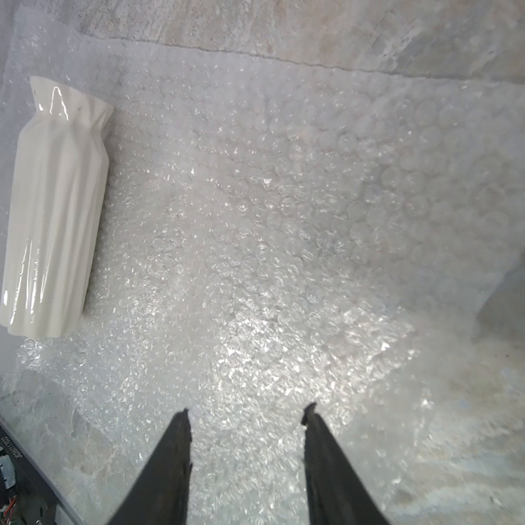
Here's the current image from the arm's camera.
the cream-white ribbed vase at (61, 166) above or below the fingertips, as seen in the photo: Above
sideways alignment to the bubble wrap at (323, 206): Right by 3.4 centimetres
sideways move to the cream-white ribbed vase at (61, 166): Left by 15.3 centimetres
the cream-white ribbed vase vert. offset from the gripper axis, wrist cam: Up by 4.9 centimetres
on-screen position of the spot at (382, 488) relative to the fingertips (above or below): Below
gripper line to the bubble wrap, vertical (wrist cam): Up by 4.0 centimetres
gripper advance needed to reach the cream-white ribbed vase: 16.6 centimetres
